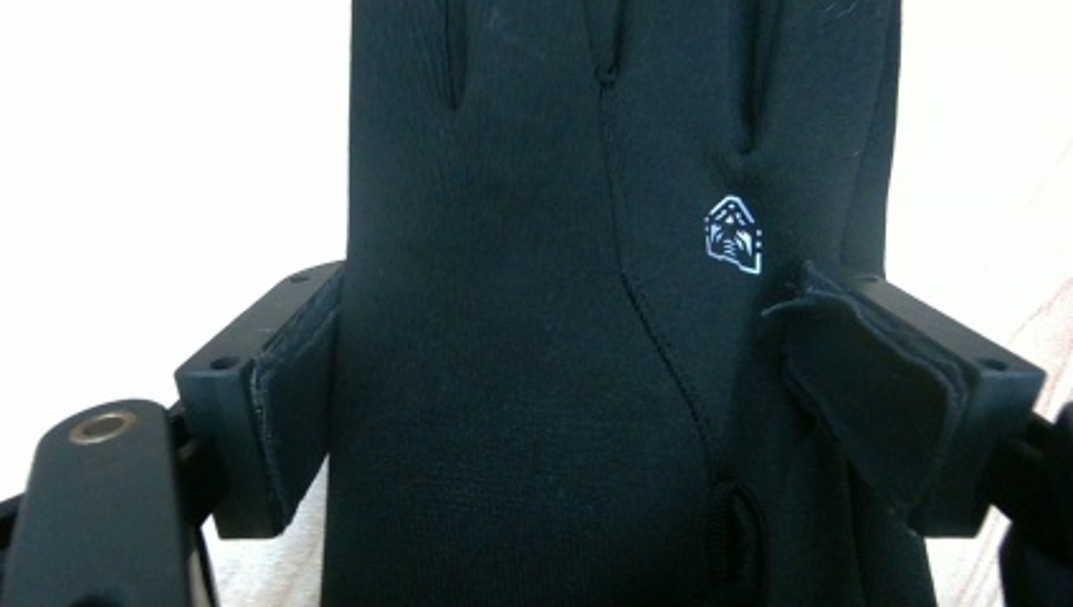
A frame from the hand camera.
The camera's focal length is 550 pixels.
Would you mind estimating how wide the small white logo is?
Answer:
About 0.4 inches.
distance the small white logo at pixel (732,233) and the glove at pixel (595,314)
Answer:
About 1.2 inches.
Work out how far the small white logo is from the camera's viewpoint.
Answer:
About 3.9 inches.
